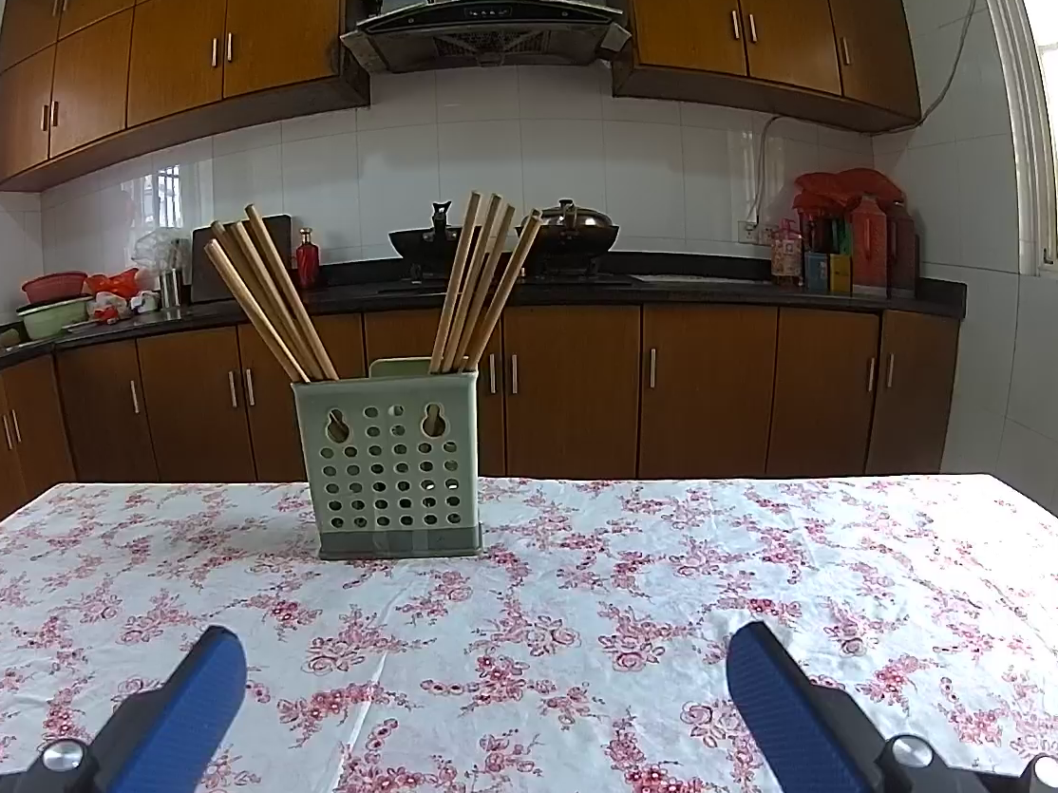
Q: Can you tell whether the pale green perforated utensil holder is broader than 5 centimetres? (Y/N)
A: Y
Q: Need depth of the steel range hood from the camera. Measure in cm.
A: 128.6 centimetres
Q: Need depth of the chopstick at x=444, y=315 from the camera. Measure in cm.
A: 35.6 centimetres
